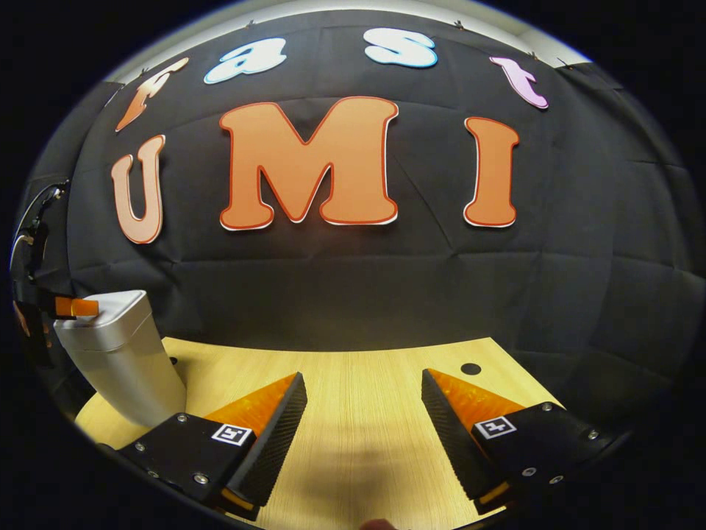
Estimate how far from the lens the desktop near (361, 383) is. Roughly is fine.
Roughly 51 cm from the viewpoint.

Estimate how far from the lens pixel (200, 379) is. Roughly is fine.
Roughly 47 cm from the viewpoint.

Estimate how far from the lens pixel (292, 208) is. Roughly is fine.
Roughly 46 cm from the viewpoint.

